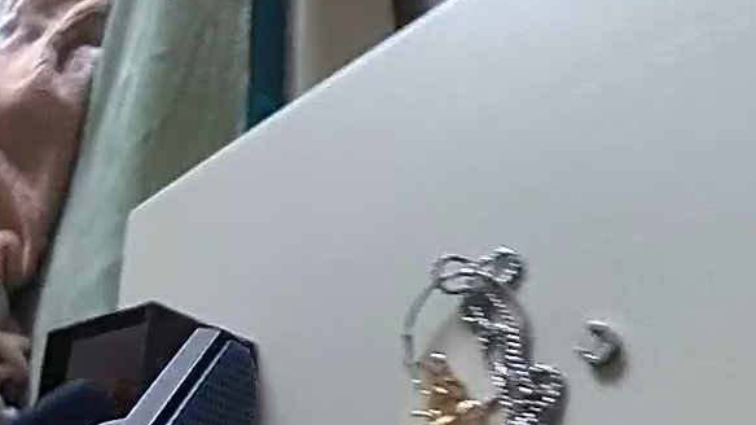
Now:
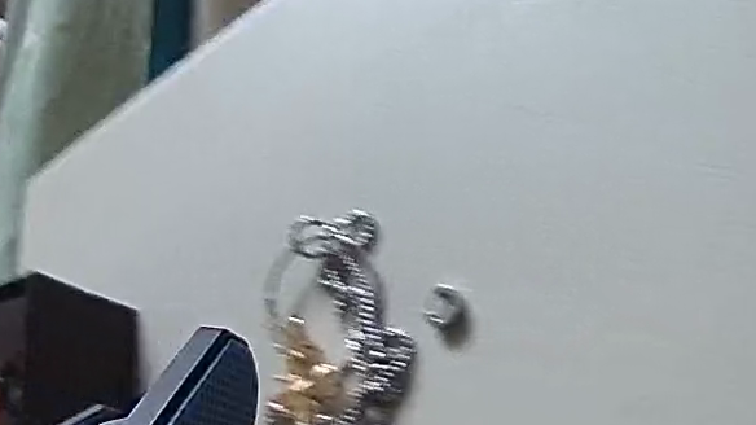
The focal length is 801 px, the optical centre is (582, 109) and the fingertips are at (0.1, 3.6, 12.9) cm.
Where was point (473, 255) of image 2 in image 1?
[626, 293]
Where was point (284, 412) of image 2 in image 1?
out of view
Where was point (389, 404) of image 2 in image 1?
out of view
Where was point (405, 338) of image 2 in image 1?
[554, 374]
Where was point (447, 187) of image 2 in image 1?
[597, 225]
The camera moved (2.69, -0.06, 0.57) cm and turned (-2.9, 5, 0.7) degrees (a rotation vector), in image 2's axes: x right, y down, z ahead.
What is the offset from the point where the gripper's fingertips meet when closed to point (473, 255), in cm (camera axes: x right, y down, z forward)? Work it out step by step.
Match in image 1: (626, 293)
Lens distortion: small
Without the rotation = (626, 293) rotated by (2.9, -5, -0.7) degrees = (558, 250)
Shift in x = 558 - 473 = 85 px
Pixels from centre = 558 - 582 = -24 px
Depth = (focal length * move right - pixels from centre * move ahead) / shift = (801 * 2.69 - (-24) * 0.57) / 85 = (2154.69 - (-13.68)) / 85 = 2168.37 / 85 = 25.5 cm
Right of the camera = (x - centre x) * depth / focal length = (473 - 582) * 25.5 / 801 = -3.5 cm
Down from the camera = (y - centre y) * depth / focal length = (255 - 109) * 25.5 / 801 = 4.6 cm
Offset = (right, down, depth) - fingertips = (-3.5, 4.6, 25.5) - (0.1, 3.6, 12.9) = (-3.6, 1.0, 12.6) cm
Between the fingers? no
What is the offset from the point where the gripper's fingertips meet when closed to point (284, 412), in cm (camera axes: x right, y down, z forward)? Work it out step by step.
Match in image 1: out of view, so can't triangulate
Depth ≈ 25.2 cm
Right of the camera ≈ -10.5 cm
Down from the camera ≈ 10.6 cm
Offset = (right, down, depth) - fingertips = (-10.5, 10.6, 25.2) - (0.1, 3.6, 12.9) = (-10.6, 7.0, 12.3) cm
Between the fingers? no
